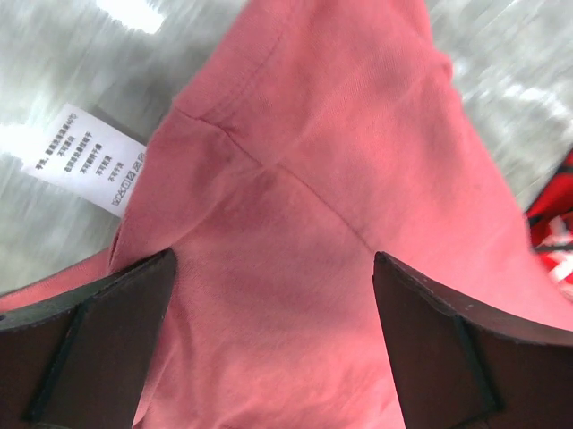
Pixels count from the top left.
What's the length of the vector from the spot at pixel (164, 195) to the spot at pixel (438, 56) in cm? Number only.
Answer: 12.5
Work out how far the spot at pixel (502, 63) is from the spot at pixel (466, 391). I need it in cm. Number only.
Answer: 15.4
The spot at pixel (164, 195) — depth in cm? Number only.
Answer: 13.1
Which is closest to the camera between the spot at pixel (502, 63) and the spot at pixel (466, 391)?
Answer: spot at pixel (466, 391)
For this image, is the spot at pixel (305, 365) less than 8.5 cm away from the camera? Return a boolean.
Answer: False
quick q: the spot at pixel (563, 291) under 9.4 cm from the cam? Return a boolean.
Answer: False
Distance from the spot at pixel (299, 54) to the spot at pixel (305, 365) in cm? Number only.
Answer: 15.3
